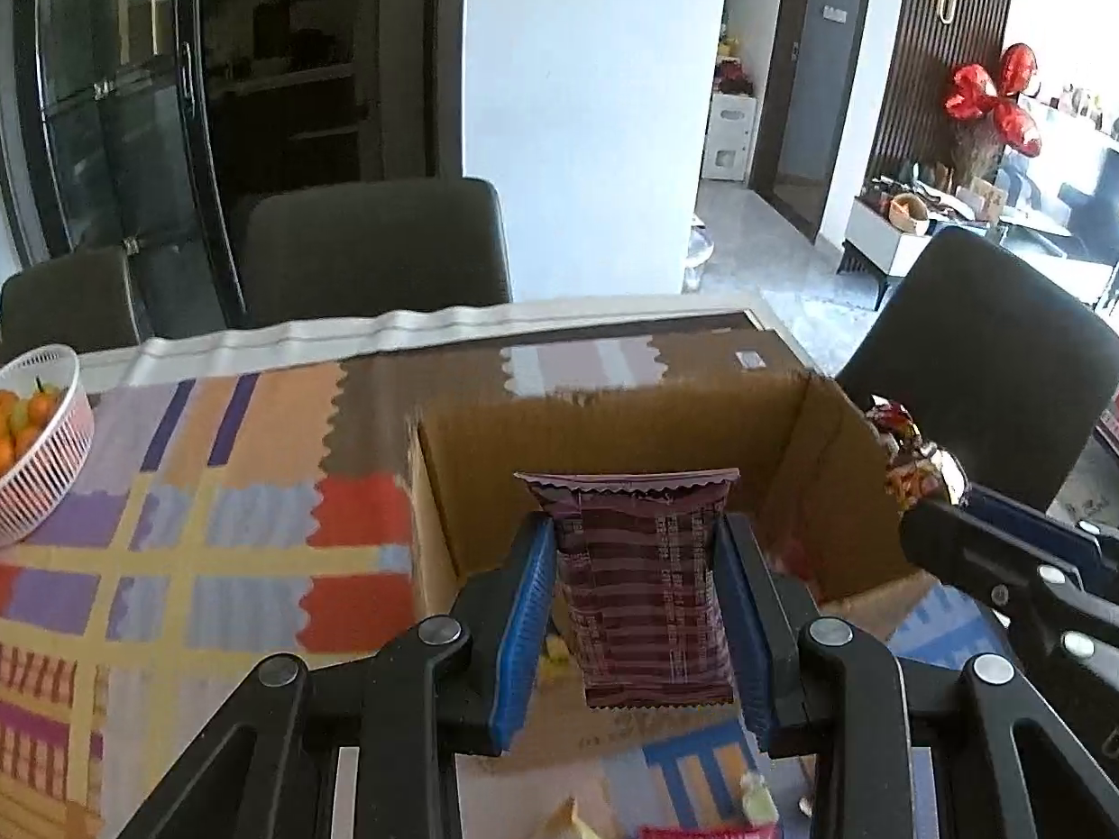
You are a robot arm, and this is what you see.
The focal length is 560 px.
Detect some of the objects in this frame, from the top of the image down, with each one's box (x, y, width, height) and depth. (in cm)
- red balloon: [999, 43, 38, 53], 184.4 cm
- red balloon: [945, 63, 53, 57], 189.7 cm
- red balloon: [992, 98, 50, 60], 184.5 cm
- dark chair: [243, 179, 267, 148], 65.4 cm
- cardboard box: [409, 370, 526, 402], 34.0 cm
- red candy packet: [518, 470, 220, 237], 12.1 cm

